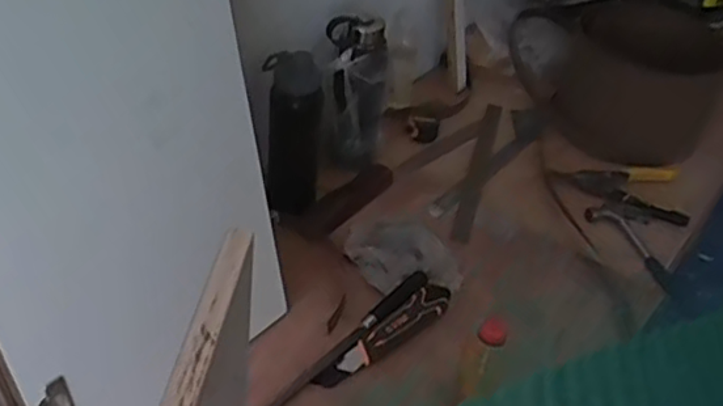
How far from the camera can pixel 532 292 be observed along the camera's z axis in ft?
3.496

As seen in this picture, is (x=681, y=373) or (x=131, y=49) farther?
(x=131, y=49)

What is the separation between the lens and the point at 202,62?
81.2cm

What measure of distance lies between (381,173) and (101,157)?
53.5 centimetres

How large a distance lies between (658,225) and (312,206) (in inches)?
22.06

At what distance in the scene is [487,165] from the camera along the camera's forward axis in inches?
55.51

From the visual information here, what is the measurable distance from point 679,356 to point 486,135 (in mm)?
1143

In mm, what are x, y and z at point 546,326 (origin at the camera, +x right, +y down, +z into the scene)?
(262, 175, 1050)

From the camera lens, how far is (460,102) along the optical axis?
1.556m

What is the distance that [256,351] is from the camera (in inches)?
38.15

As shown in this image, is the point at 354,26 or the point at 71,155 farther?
the point at 354,26

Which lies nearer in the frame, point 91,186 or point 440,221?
point 91,186

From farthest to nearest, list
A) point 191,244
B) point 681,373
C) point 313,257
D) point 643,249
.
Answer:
point 643,249
point 313,257
point 191,244
point 681,373

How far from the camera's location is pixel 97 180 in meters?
0.834

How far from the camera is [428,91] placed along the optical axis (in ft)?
4.990

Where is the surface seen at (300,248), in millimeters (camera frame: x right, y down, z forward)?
(-88, 66, 1078)

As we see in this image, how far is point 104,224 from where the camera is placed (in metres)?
0.847

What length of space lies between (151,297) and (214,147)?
0.194 meters

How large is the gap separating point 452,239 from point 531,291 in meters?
0.152

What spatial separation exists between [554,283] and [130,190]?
23.78 inches

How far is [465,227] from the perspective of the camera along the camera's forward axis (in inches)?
46.35

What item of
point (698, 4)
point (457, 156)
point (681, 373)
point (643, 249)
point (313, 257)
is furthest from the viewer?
point (698, 4)

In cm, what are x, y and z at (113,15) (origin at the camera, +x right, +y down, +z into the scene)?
(-26.2, -19.9, 78.4)
